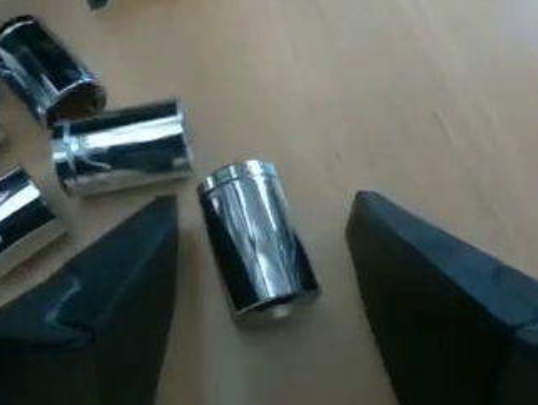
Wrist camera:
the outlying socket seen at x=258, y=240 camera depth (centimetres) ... 10
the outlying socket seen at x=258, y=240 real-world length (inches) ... 1
